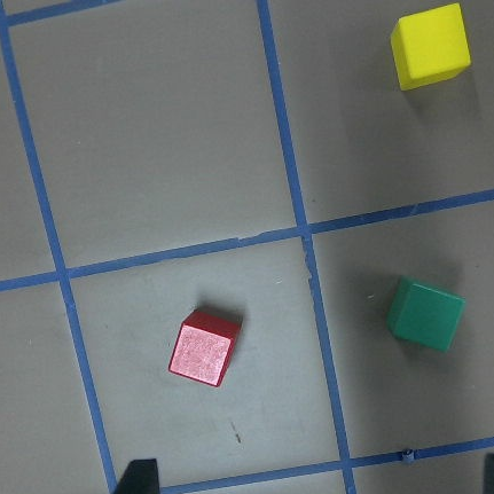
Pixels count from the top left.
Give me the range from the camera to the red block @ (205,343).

Around 46.7 cm

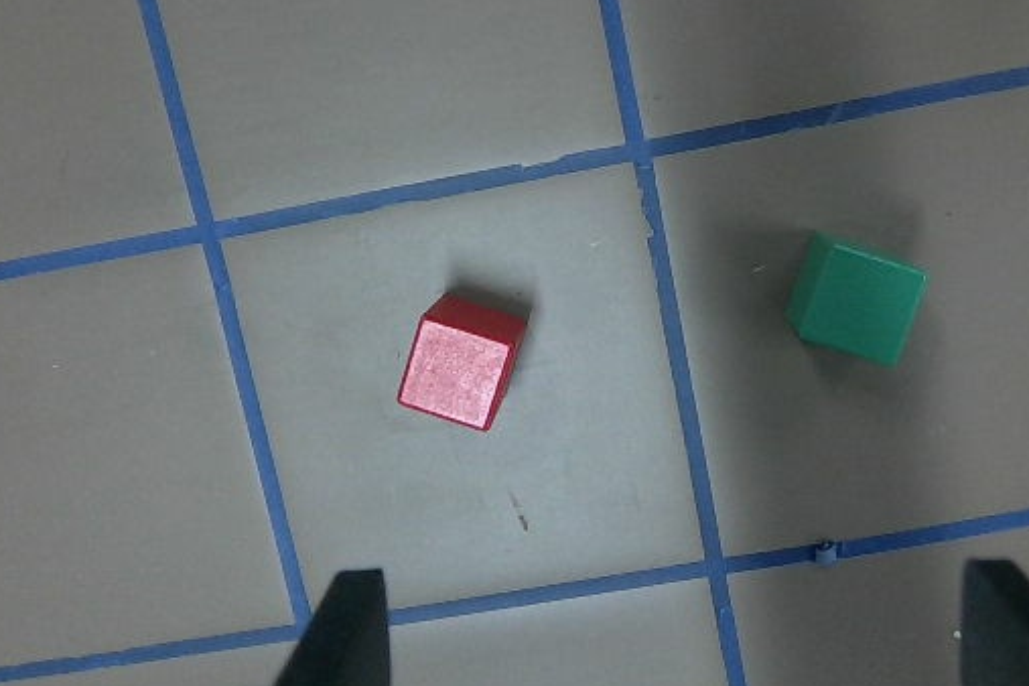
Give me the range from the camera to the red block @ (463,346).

Around 46.1 cm

